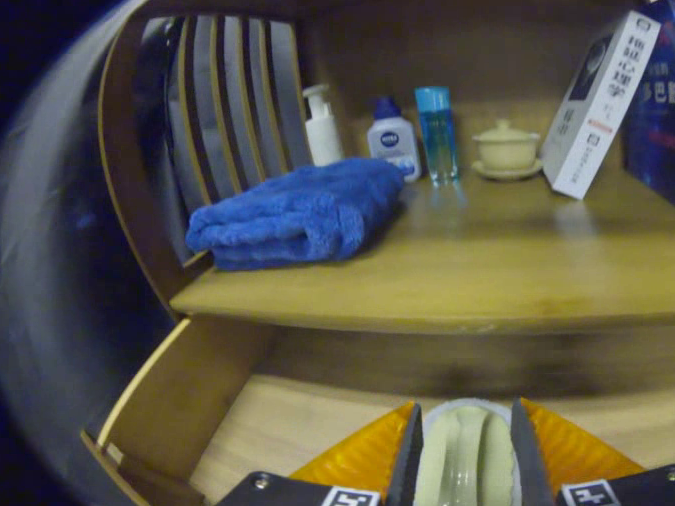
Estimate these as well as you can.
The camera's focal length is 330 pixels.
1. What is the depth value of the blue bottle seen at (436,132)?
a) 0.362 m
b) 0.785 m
a) 0.362 m
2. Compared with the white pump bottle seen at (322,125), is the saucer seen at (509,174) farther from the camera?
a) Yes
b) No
b) No
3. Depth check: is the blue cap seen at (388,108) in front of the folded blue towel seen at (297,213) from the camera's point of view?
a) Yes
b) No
b) No
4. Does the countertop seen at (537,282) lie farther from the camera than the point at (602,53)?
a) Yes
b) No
b) No
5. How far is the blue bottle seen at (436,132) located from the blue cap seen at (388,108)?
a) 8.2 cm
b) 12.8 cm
a) 8.2 cm
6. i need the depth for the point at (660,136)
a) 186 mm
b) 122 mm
a) 186 mm
